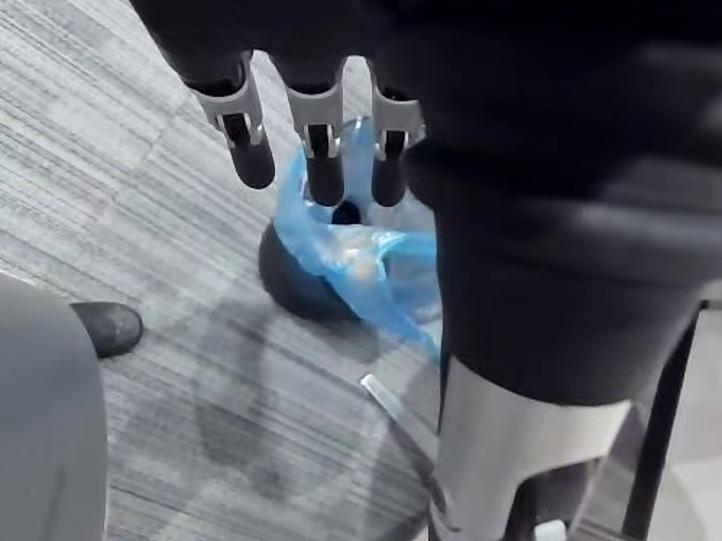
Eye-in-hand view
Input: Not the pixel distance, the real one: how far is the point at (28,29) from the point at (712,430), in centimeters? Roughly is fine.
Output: 125
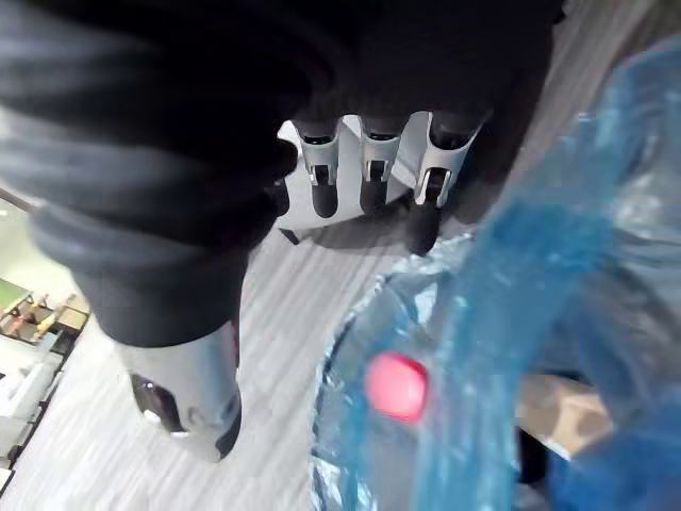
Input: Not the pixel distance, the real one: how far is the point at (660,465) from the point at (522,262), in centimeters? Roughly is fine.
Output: 7
